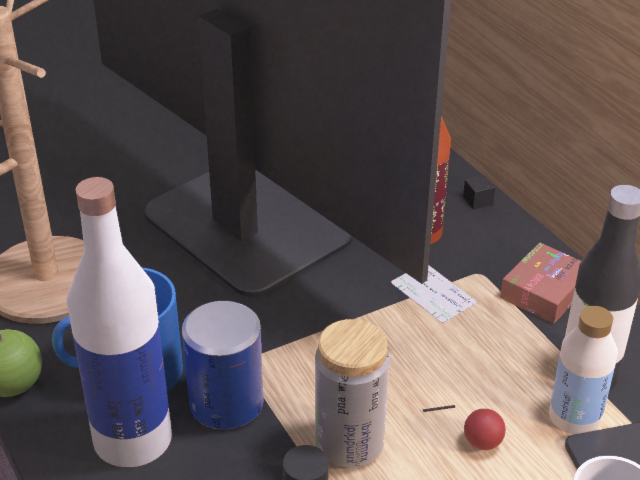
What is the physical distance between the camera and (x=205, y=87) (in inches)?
48.27

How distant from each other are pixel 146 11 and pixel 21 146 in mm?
261

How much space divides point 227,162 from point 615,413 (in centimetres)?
49.5

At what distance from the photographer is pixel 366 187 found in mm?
1123

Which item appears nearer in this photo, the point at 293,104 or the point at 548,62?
the point at 293,104

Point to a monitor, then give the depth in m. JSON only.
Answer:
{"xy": [294, 123], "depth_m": 1.172}

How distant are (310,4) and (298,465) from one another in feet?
1.411

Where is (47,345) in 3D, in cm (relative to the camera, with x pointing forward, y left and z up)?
(119.3, 28.9, -11.2)

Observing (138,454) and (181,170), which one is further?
(181,170)

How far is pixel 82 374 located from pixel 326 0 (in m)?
0.409

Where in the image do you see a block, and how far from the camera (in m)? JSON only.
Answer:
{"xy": [479, 192], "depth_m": 1.364}

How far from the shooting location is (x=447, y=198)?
1.396 meters

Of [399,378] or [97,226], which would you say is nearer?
[97,226]

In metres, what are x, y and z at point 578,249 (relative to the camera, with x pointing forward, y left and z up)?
(1.540, -0.354, -0.013)

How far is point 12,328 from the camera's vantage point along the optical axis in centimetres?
121.3

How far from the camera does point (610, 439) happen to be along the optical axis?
1.084 metres

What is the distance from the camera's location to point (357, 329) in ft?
3.324

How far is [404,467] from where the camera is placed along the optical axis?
1067 mm

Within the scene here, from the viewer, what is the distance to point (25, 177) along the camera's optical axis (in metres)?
1.162
